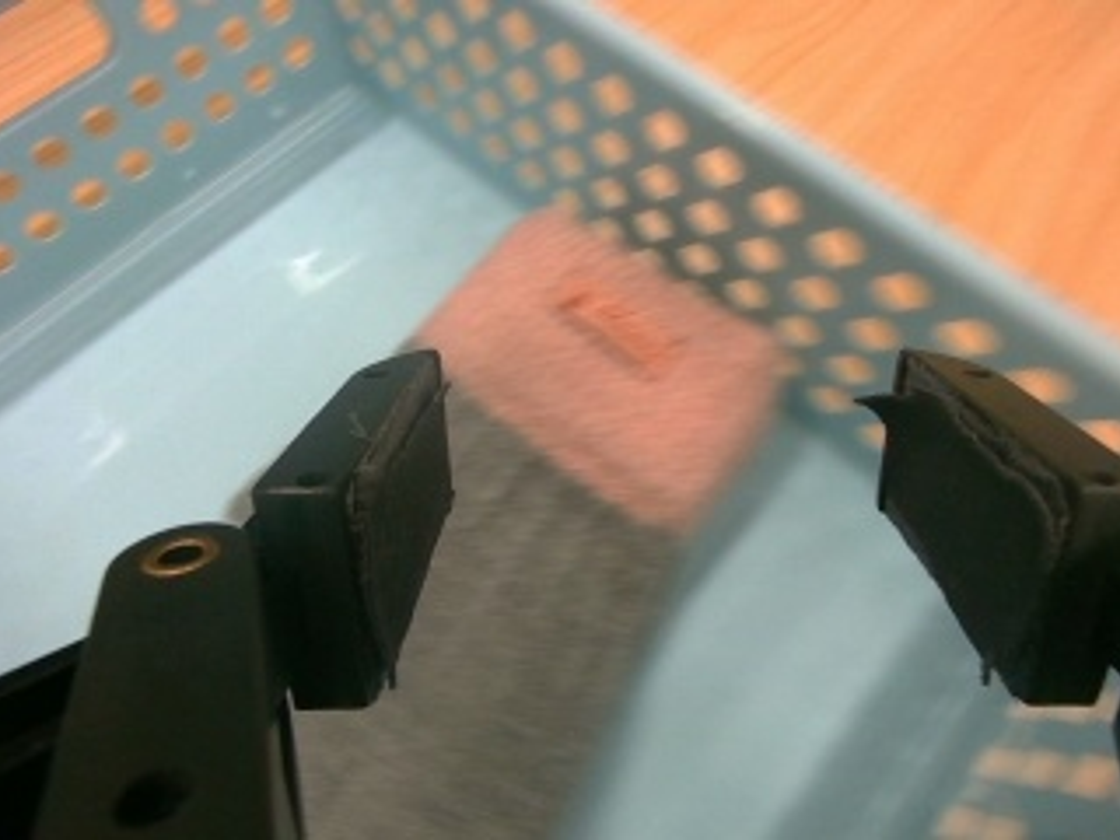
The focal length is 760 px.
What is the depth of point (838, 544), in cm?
19.6
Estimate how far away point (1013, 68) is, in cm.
26.0
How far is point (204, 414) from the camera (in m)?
0.213
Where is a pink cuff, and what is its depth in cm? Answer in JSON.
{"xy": [610, 369], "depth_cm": 16.4}
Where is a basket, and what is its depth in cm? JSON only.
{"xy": [785, 225], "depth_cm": 16.6}
